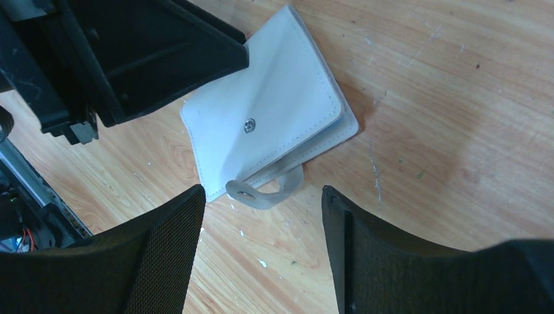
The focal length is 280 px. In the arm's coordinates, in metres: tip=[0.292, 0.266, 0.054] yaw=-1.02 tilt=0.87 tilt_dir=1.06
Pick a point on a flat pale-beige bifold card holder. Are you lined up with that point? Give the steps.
Flat pale-beige bifold card holder: at (274, 111)
Going straight down, the gripper lands at: (287, 182)
Gap right in the picture ≈ -0.001 m
Gap up in the picture ≈ 0.043 m
Picture right, in the arm's axes = (cos(yaw), sin(yaw)) = (cos(-1.02), sin(-1.02)) = (0.523, -0.852)
Picture up, in the arm's axes = (-sin(yaw), cos(yaw)) = (0.852, 0.523)
Move = gap right · picture right + gap up · picture up = -0.001 · (0.523, -0.852) + 0.043 · (0.852, 0.523) = (0.036, 0.023) m
Target = tip + move = (0.292, 0.266) + (0.036, 0.023) = (0.328, 0.289) m
Distance to move = √(0.036² + 0.023²) = 0.043 m
Lined up (within 0.02 m)? 0.043 ≥ 0.02, so no
